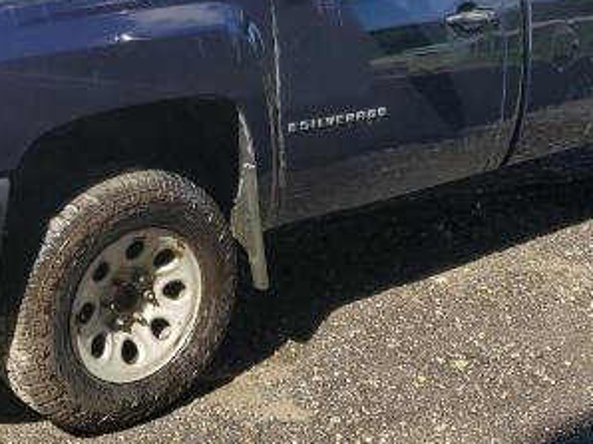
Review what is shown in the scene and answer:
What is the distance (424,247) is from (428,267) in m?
0.31

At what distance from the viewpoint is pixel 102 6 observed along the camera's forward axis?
311 cm

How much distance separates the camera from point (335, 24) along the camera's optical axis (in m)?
3.70

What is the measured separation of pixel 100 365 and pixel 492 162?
2.11 m

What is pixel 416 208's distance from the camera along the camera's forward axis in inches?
237

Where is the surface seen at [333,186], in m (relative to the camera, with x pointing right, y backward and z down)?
(0.14, -3.92, -0.14)

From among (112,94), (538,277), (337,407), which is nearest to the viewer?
(112,94)

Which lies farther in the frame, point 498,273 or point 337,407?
point 498,273

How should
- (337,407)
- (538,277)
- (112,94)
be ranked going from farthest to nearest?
(538,277), (337,407), (112,94)

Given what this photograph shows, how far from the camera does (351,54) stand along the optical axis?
3.77m

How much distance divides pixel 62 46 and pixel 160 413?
52.5 inches

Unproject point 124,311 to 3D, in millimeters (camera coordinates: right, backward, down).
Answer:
(-577, -3456, 298)

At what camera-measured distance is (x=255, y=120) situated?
11.5 feet

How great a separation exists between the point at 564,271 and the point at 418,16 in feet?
5.59

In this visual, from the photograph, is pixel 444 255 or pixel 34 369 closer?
pixel 34 369

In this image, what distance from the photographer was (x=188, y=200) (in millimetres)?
3402

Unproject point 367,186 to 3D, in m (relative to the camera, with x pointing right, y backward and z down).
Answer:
(0.28, -4.07, -0.14)

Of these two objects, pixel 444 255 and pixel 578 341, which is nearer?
pixel 578 341

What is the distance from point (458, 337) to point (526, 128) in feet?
3.49

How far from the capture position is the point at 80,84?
3.03 metres

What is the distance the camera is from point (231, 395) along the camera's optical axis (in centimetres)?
374

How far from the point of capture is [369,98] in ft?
12.7

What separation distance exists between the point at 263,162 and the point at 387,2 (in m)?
0.83
